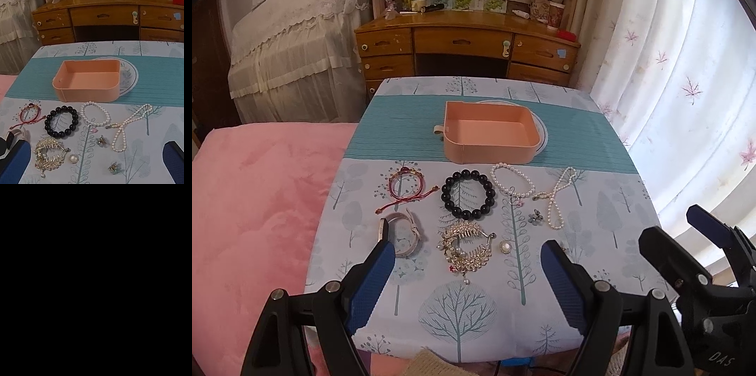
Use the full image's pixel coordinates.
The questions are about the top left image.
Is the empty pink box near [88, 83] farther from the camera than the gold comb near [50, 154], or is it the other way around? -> the empty pink box
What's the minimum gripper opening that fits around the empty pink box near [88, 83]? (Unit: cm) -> approx. 19.2 cm
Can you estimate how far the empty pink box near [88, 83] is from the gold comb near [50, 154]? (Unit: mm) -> approx. 236 mm
